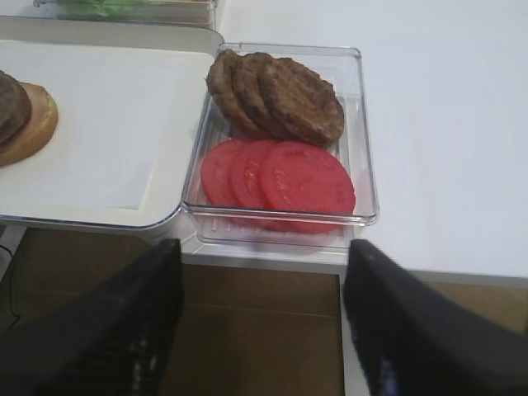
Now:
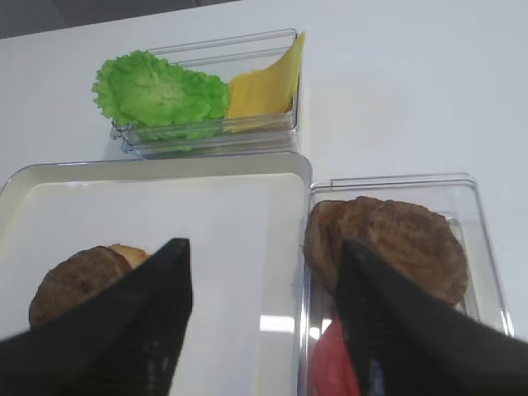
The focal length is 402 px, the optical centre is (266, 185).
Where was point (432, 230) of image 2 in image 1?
[321, 90]
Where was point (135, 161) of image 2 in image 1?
[46, 19]
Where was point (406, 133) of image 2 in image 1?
[311, 37]
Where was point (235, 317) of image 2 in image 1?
[133, 150]
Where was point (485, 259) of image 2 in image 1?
[360, 123]
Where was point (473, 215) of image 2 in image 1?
[355, 95]
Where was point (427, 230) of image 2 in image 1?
[316, 89]
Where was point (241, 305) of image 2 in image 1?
[140, 143]
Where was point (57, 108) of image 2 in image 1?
out of view
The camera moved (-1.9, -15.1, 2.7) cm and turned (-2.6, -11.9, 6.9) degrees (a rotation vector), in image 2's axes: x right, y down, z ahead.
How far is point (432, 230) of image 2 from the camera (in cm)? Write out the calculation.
In image 1: (321, 90)
Lens distortion: small
With the camera's turn undone = (321, 90) rotated by (2.6, 11.9, -6.9) degrees = (397, 54)
Shift in y = 54 - 230 = -176 px
Pixels from centre = 54 - 185 = -131 px
Depth = (focal length × move down - pixels from centre × move ahead) / shift = (402 × (-15.1) - (-131) × 2.7) / (-176) = (-6070.2 - (-353.7)) / (-176) = -5716.5 / (-176) = 32.5 cm
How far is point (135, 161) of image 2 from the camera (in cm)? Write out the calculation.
In image 1: (46, 19)
Lens distortion: small
With the camera's turn undone = (46, 19) rotated by (2.6, 11.9, -6.9) degrees = (124, 34)
Shift in y = 34 - 161 = -127 px
Pixels from centre = 34 - 185 = -151 px
Depth = (focal length × move down - pixels from centre × move ahead) / shift = (402 × (-15.1) - (-151) × 2.7) / (-127) = (-6070.2 - (-407.7)) / (-127) = -5662.5 / (-127) = 44.6 cm
